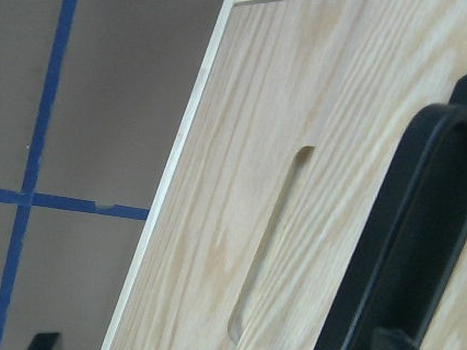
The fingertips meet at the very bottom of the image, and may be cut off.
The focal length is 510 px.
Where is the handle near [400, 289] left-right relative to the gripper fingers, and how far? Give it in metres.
right 0.075
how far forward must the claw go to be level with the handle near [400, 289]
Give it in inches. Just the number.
1.8
